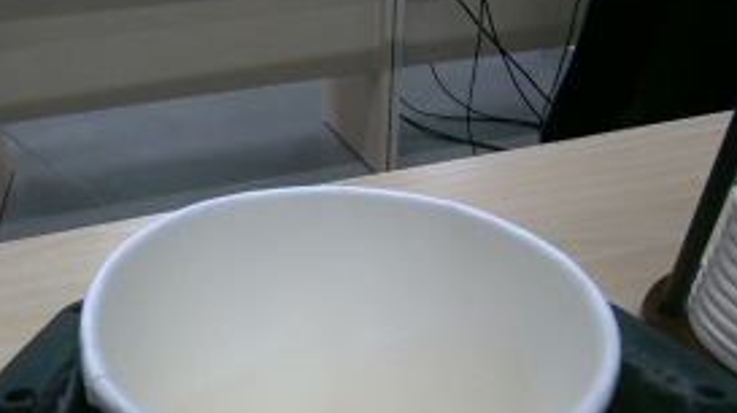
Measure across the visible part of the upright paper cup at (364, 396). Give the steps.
Actual span ≈ 5.7 cm
Opposite edges: (87, 396), (608, 396)
Span in the image = 608 - 87 = 521 px
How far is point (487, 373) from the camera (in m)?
0.091
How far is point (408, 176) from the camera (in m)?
0.327
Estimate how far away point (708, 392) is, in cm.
6.4
